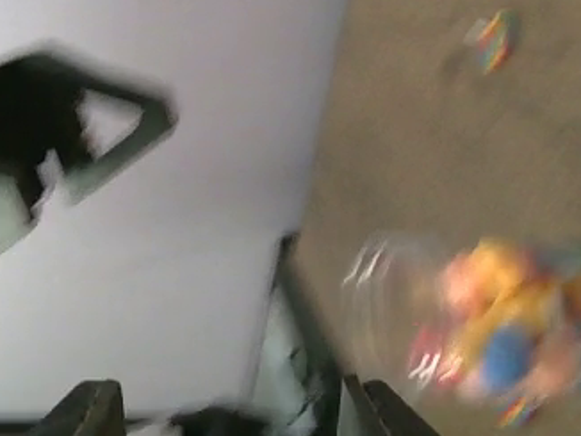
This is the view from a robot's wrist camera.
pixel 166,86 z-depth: 70.9cm
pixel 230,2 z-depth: 68.3cm
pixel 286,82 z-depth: 73.9cm
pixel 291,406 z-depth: 73.8cm
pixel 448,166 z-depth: 45.1cm
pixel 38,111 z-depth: 27.3cm
